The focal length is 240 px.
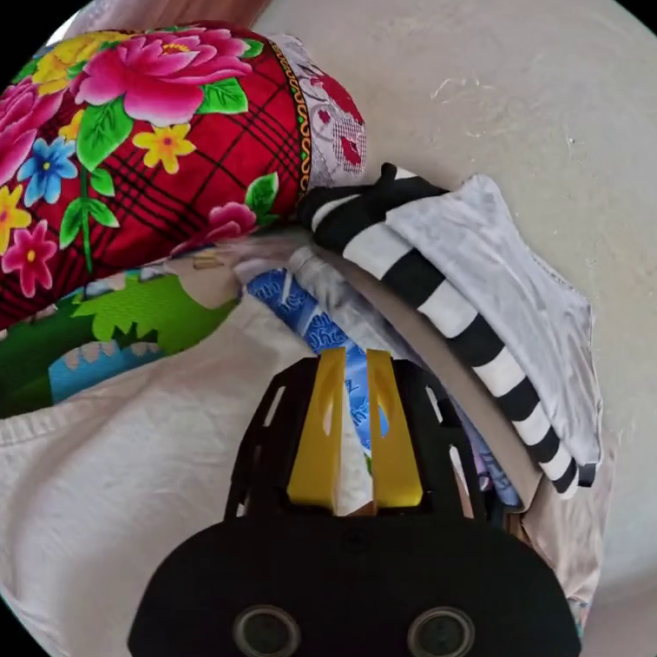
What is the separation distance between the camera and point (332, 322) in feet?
0.989

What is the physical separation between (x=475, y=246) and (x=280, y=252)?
27.4 centimetres

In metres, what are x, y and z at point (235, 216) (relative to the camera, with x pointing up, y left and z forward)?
(0.181, 0.152, 0.366)

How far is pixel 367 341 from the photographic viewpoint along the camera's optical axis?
0.298 m

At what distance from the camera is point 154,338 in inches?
10.10

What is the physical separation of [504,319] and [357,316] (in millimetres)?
184

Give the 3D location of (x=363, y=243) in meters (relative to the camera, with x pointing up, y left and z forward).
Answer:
(0.085, -0.033, 0.236)

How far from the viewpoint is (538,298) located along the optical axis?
12.80 inches

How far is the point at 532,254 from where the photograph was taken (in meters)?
0.372

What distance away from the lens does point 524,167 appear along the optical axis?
0.354 meters

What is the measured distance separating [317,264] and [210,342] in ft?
0.537

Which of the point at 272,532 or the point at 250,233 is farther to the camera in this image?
the point at 250,233

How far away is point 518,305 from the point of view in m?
0.284

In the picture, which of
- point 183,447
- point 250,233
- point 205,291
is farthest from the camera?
point 250,233

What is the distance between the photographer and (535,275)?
346 millimetres

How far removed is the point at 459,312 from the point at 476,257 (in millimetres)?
106

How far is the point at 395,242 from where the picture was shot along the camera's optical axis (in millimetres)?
231

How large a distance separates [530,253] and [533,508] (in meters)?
0.460

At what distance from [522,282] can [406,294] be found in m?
0.255

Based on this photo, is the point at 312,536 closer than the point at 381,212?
Yes

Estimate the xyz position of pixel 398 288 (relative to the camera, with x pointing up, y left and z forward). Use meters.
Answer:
(0.041, -0.070, 0.241)

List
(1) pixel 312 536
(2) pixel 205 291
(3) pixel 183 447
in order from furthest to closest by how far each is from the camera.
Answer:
(2) pixel 205 291 > (3) pixel 183 447 > (1) pixel 312 536

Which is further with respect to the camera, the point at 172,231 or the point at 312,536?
the point at 172,231
